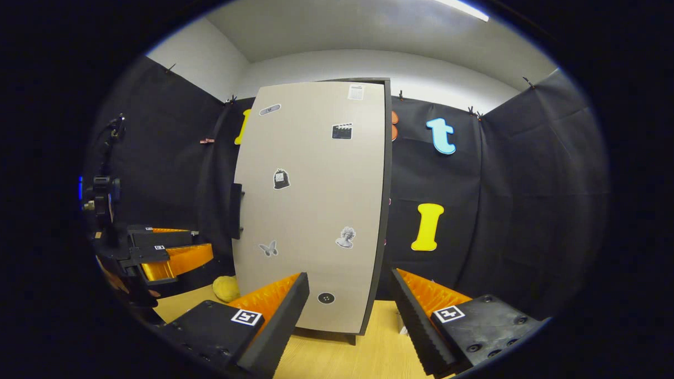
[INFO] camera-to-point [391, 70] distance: 1071 millimetres.
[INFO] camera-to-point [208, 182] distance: 898 millimetres.
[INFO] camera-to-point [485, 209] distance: 768 millimetres.
